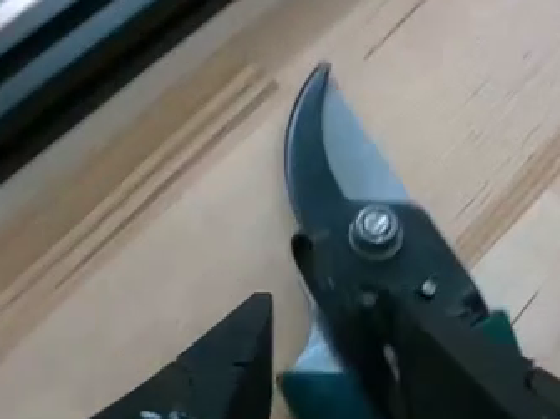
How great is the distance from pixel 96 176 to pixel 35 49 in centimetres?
3.3

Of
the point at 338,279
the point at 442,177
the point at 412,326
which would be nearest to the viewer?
the point at 412,326

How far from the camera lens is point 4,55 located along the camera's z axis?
129mm

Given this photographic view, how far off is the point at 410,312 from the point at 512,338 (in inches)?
1.16

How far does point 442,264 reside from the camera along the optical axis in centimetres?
11.5

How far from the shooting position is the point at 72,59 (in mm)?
132

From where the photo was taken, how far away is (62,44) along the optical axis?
0.132 metres

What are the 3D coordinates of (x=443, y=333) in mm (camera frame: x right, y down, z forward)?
(26, 20, 85)

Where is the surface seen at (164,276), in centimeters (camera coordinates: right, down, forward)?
(-2.7, 1.6, 12.6)

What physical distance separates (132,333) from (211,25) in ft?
0.276

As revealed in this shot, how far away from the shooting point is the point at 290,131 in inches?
5.40

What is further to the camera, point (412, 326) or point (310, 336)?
point (310, 336)

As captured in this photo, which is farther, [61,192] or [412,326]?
[61,192]

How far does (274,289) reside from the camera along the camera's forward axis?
0.126m

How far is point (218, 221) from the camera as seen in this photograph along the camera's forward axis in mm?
131

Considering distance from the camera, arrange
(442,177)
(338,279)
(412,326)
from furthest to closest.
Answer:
(442,177)
(338,279)
(412,326)

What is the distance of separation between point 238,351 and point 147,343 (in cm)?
5.0

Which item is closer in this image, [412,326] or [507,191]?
[412,326]

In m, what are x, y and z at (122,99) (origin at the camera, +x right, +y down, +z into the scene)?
(-0.041, -0.028, 0.142)

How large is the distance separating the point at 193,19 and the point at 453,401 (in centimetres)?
11.7

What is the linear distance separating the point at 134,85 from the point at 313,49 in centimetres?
4.8

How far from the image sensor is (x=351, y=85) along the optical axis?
0.473 feet

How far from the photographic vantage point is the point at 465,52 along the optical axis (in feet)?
0.486
